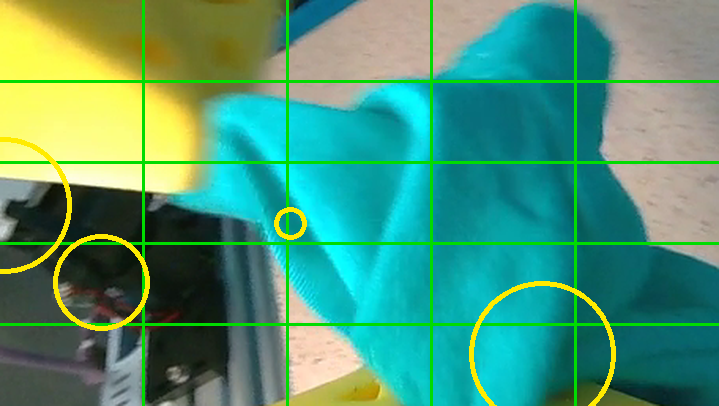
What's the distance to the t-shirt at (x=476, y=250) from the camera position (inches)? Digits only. 2.9
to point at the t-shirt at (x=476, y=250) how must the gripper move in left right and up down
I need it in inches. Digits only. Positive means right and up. 0.1, 1.2
